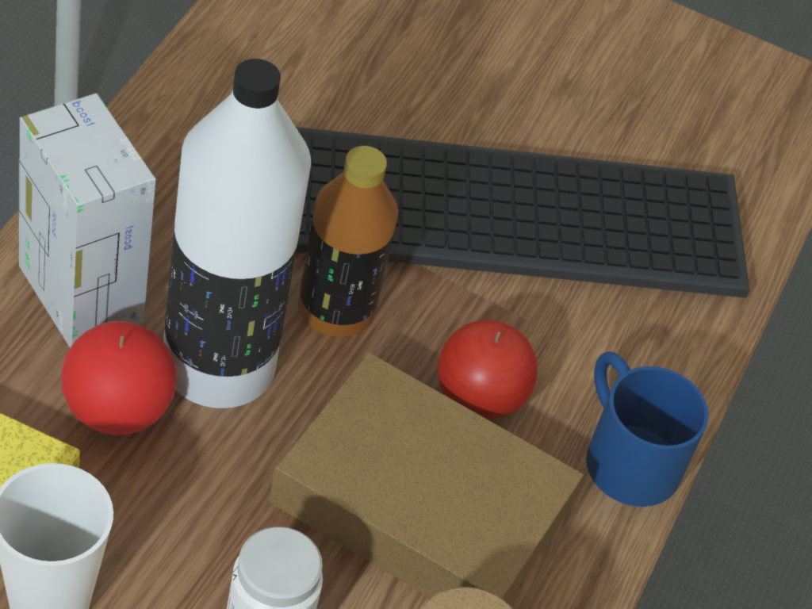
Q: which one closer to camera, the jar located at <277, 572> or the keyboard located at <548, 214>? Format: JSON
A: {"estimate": "jar"}
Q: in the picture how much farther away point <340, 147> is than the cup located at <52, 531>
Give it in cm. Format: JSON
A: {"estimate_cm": 31}
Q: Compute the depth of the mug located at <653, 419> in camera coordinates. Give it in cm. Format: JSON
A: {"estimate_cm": 155}
